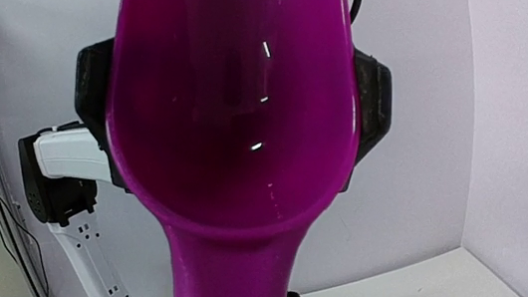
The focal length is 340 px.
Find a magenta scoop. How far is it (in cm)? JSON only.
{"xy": [233, 107], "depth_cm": 9.7}
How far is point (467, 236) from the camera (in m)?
0.697
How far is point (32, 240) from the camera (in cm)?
67.3
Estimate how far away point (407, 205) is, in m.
0.685
